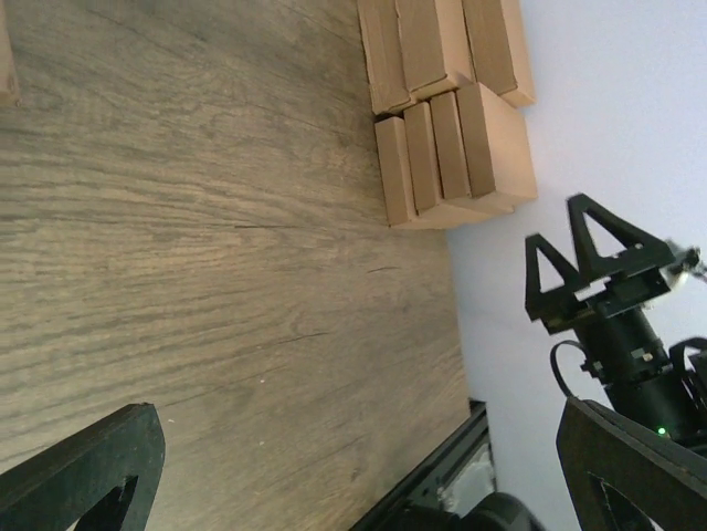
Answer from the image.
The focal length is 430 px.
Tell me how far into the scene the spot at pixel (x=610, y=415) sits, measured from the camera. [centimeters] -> That's 8.1cm.
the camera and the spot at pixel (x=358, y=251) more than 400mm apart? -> yes
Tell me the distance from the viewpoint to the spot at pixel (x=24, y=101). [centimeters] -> I'd say 24.5cm.
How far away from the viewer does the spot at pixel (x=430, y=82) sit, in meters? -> It's 0.514m away.
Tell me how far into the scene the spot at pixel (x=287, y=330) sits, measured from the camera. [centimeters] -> I'd say 39.0cm.
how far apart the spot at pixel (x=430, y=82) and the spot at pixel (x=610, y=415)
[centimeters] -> Approximately 50.2cm.
